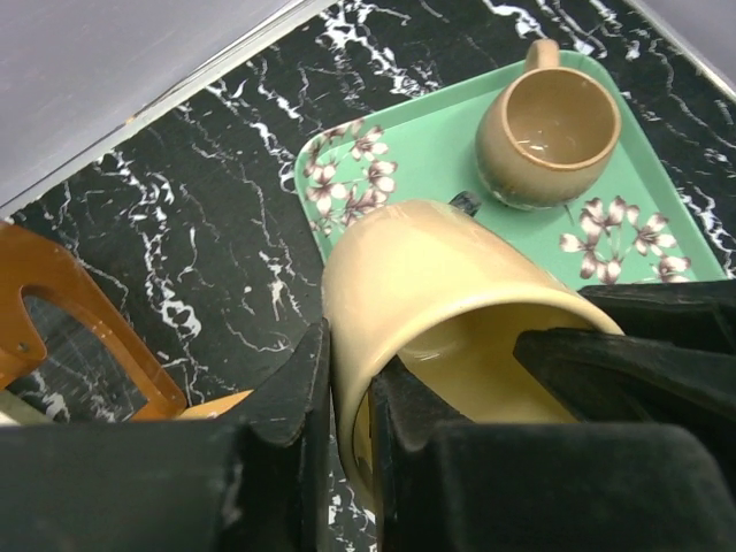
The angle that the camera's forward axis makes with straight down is 13 degrees.
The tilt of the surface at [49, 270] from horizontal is 89 degrees.
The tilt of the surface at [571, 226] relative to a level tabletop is 0 degrees.
